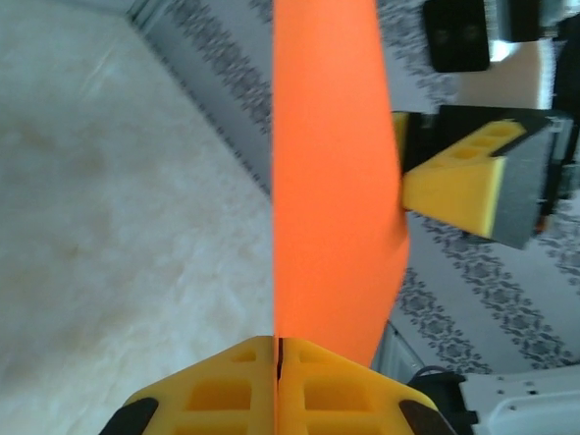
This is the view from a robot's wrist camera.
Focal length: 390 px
How far from the spot at pixel 529,74 is the spot at pixel 229,206? Use centimetres.
Answer: 44.2 centimetres.
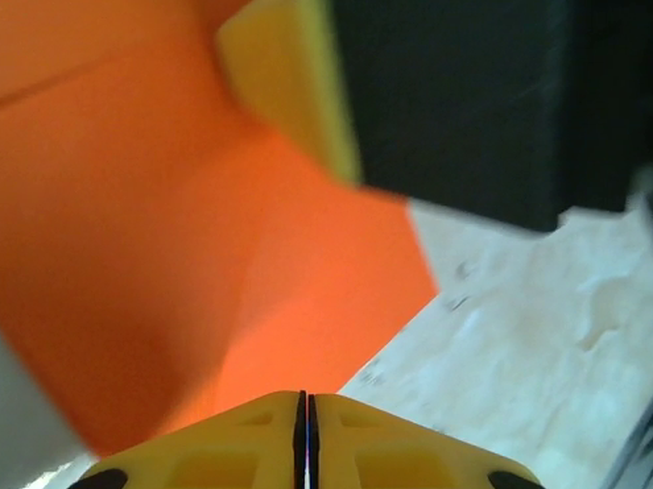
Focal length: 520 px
How far from the spot at pixel 393,364 is the spot at pixel 327,438? Use centimetres.
Answer: 8.1 centimetres.
